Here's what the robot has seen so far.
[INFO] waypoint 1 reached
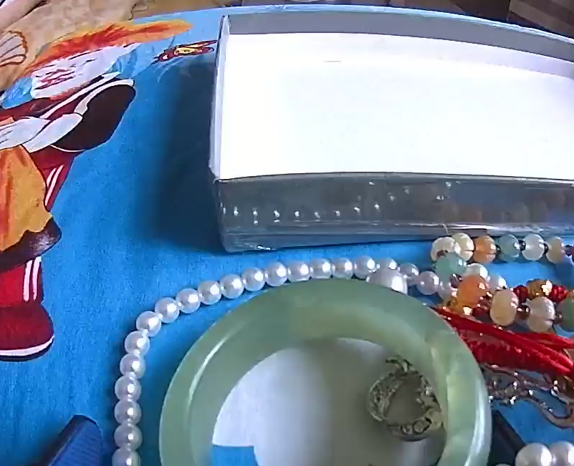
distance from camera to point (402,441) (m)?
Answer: 0.106 meters
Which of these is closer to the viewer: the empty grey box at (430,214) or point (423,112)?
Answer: the empty grey box at (430,214)
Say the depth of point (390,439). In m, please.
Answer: 0.107 meters
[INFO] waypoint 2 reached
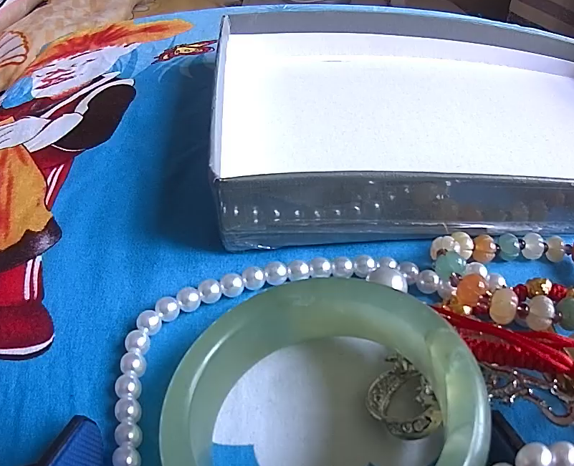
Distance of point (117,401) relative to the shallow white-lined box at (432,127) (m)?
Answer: 0.184 meters
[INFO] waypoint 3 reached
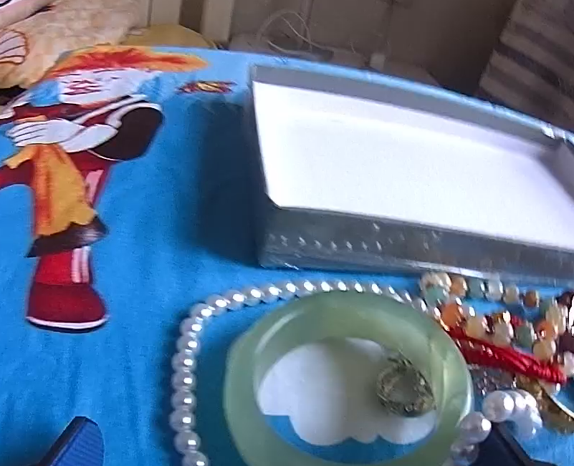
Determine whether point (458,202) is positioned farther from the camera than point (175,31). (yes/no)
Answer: no
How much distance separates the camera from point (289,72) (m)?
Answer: 0.299 meters
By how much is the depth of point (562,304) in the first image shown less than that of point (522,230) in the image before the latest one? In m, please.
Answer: 0.041 meters
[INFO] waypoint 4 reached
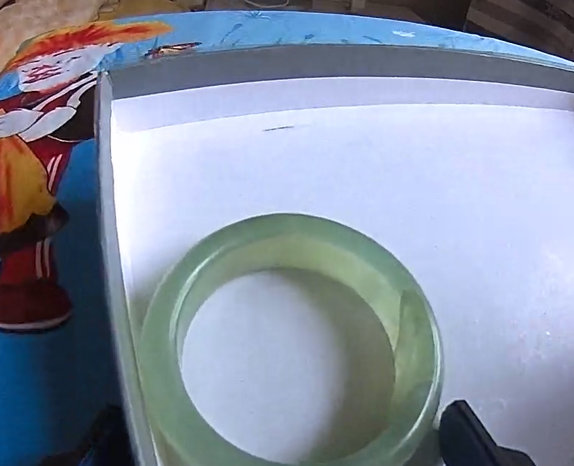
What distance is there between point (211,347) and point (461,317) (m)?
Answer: 0.080 meters
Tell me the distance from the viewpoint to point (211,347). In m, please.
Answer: 0.115 meters
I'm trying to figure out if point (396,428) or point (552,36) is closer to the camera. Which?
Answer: point (396,428)
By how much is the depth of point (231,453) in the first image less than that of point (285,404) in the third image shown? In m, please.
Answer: 0.034 meters
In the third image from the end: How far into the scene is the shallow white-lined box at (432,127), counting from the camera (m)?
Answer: 0.209 meters
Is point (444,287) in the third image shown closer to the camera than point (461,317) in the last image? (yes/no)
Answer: no
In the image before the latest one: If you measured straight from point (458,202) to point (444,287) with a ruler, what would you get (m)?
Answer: 0.098 meters
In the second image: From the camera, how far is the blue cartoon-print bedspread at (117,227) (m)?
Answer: 0.164 meters
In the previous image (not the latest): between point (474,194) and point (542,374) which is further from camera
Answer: point (474,194)
